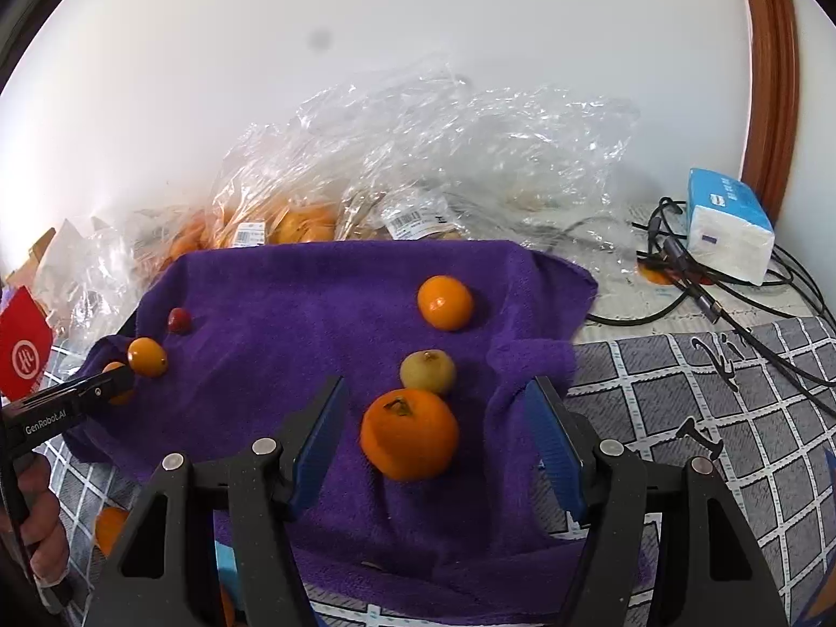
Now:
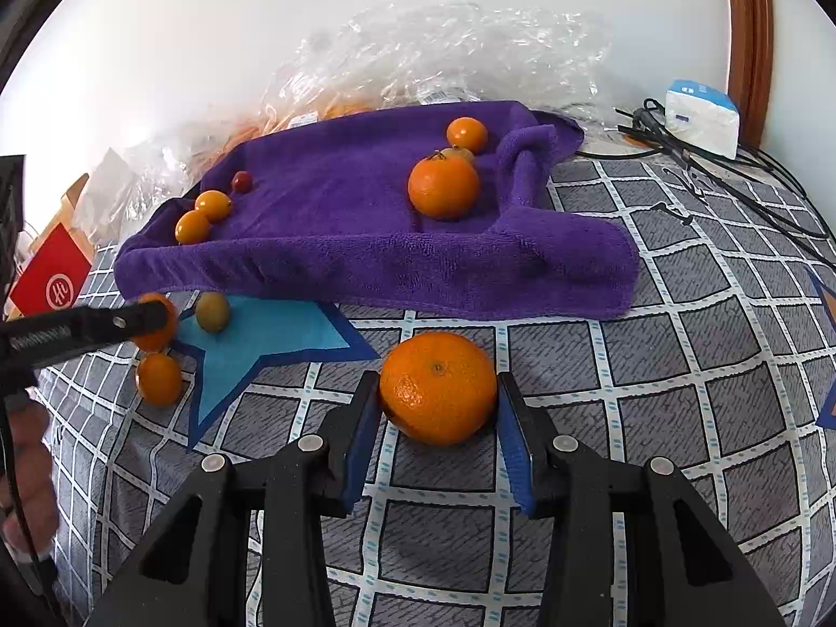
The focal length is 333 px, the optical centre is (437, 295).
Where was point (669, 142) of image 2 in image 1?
[695, 279]
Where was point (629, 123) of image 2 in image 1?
[646, 243]
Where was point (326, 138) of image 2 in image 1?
[274, 270]
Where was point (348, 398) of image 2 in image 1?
out of view
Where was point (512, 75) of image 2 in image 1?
[506, 181]
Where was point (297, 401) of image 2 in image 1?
out of view
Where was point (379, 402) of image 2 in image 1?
on the gripper
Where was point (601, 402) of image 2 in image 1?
out of view
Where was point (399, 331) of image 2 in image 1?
[361, 623]
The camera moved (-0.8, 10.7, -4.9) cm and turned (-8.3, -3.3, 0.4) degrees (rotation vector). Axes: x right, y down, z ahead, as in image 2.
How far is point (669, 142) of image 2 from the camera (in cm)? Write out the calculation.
In image 1: (695, 279)
Lens distortion: too large to triangulate
Depth ≈ 24.1 cm
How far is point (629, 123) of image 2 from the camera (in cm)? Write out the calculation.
In image 1: (646, 243)
Lens distortion: too large to triangulate
Depth ≈ 29.3 cm
